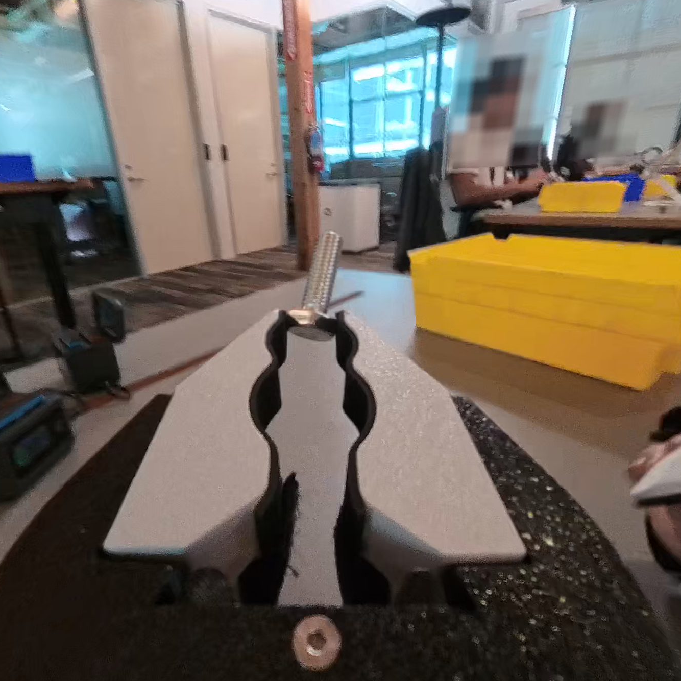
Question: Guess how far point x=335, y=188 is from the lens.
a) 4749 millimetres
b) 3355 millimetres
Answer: a) 4749 millimetres

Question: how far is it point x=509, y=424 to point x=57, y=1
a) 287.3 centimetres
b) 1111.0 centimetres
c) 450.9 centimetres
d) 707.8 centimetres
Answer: c) 450.9 centimetres

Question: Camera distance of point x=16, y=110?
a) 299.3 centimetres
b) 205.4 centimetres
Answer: a) 299.3 centimetres

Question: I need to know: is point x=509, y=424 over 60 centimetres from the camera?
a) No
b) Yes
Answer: a) No

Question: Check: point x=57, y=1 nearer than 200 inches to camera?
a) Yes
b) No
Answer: a) Yes

